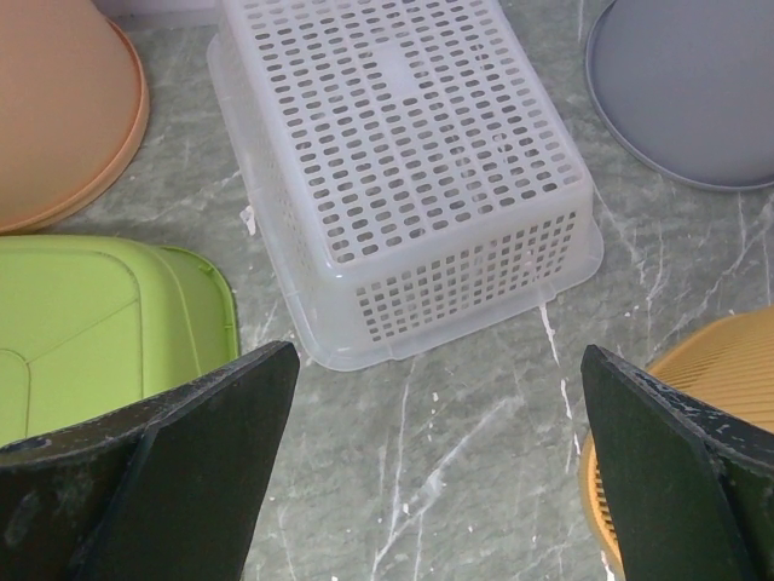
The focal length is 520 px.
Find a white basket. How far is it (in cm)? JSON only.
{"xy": [415, 172], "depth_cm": 34.6}
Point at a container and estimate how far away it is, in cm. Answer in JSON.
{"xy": [91, 320], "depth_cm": 32.1}
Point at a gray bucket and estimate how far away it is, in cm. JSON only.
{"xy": [728, 79], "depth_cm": 38.4}
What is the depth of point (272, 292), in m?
0.418
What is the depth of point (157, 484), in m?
0.084
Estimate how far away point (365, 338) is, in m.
0.384
